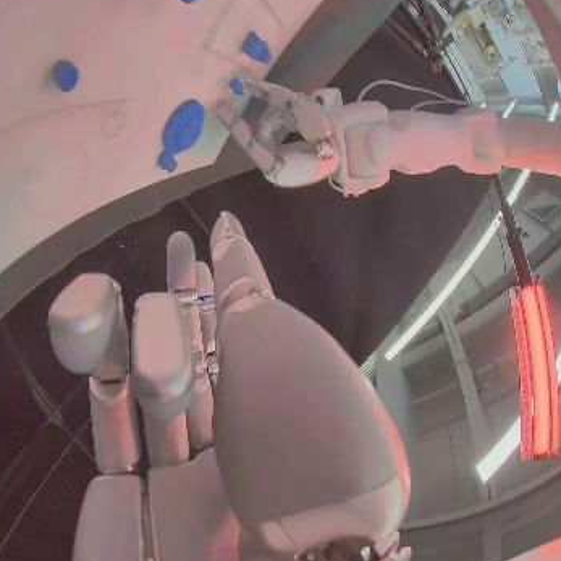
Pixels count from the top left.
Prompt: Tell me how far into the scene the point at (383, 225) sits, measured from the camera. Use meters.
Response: 1.010 m

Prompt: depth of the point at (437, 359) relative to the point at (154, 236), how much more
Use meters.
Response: 1.529 m

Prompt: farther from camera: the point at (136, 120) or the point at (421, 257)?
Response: the point at (421, 257)

